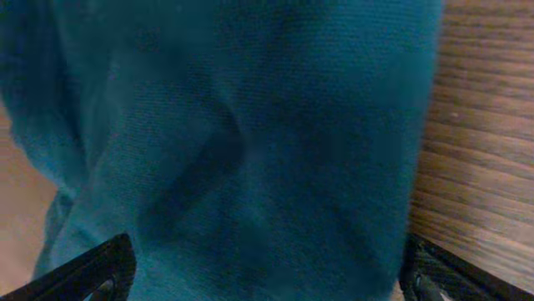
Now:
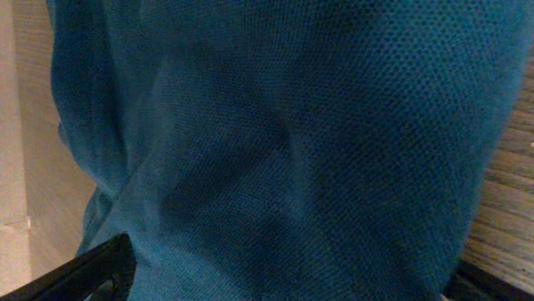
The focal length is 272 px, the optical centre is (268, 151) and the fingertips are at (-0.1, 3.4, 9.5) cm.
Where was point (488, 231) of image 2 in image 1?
[425, 196]
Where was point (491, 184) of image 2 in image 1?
[425, 153]
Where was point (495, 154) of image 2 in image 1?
[425, 125]
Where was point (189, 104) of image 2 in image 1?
[143, 97]
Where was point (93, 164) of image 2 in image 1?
[51, 163]
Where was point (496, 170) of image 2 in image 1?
[428, 140]
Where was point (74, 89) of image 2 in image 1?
[26, 86]
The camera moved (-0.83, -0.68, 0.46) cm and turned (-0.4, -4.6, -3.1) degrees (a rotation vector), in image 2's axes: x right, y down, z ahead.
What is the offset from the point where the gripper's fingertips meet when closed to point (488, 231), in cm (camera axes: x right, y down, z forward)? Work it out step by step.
Same point in image 1: (425, 196)
Lens distortion: small
Corrected for the turn = (425, 196) rotated by (0.4, 4.6, 3.1) degrees = (453, 206)
Shift in x = 453 - 488 = -35 px
Pixels from centre = 453 - 268 = 185 px
Depth = (focal length * move right - pixels from centre * move ahead) / shift = (272 * (-0.83) - 185 * 0.46) / (-35) = (-225.76 - 85.1) / (-35) = -310.86 / (-35) = 8.9 cm
Right of the camera = (x - centre x) * depth / focal length = (488 - 268) * 8.9 / 272 = 7.2 cm
Down from the camera = (y - centre y) * depth / focal length = (231 - 151) * 8.9 / 272 = 2.6 cm
From the fingertips = (right, down, depth) - fingertips = (7.2, 2.6, 8.9) - (-0.1, 3.4, 9.5) = (7.3, -0.8, -0.6) cm
Is that point where the fingertips would close? no
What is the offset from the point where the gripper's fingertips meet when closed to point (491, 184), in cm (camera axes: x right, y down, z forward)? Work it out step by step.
Same point in image 1: (425, 153)
Lens distortion: small
Corrected for the turn = (425, 153) rotated by (0.4, 4.6, 3.1) degrees = (455, 161)
Shift in x = 455 - 491 = -36 px
Pixels from centre = 455 - 268 = 187 px
Depth = (focal length * move right - pixels from centre * move ahead) / shift = (272 * (-0.83) - 187 * 0.46) / (-36) = (-225.76 - 86.02) / (-36) = -311.78 / (-36) = 8.7 cm
Right of the camera = (x - centre x) * depth / focal length = (491 - 268) * 8.7 / 272 = 7.1 cm
Down from the camera = (y - centre y) * depth / focal length = (184 - 151) * 8.7 / 272 = 1.1 cm
From the fingertips = (right, down, depth) - fingertips = (7.1, 1.1, 8.7) - (-0.1, 3.4, 9.5) = (7.2, -2.3, -0.8) cm
Is that point where the fingertips would close? no
